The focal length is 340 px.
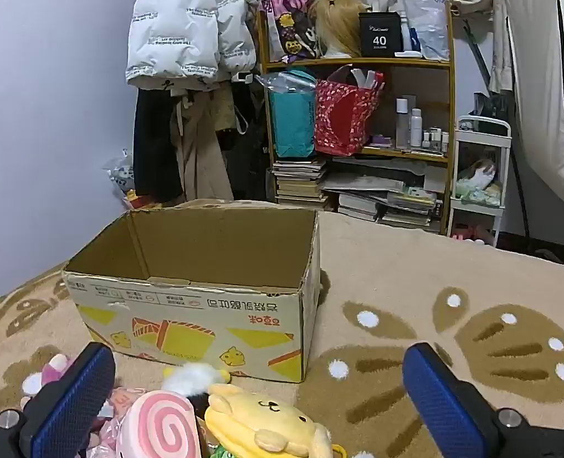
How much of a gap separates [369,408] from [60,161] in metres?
1.352

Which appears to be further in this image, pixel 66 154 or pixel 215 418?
pixel 66 154

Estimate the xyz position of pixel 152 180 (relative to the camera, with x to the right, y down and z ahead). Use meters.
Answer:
(-0.504, -0.193, 1.262)

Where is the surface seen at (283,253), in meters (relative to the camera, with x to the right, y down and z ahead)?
(0.002, 0.028, 0.395)

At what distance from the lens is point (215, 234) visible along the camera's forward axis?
402 mm

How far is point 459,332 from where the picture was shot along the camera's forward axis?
1.099ft

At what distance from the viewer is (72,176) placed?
1184 millimetres

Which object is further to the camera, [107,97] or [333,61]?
[107,97]

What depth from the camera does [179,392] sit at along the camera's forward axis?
0.821ft

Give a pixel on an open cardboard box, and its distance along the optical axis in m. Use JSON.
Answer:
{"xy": [199, 323], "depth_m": 0.279}

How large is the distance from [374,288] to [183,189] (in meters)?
1.074

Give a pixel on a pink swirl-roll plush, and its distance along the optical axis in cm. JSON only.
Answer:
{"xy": [163, 439], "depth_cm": 19.4}

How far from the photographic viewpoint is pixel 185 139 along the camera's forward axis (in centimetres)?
125.6

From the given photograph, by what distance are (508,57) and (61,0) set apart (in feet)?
5.511

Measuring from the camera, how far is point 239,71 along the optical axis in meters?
1.119

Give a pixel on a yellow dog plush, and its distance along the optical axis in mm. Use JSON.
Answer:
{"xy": [266, 425], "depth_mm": 194}

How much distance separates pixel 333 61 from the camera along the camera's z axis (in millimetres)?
1084

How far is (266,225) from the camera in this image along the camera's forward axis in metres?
0.384

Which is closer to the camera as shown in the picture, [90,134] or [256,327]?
[256,327]

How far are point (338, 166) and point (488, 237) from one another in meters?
0.653
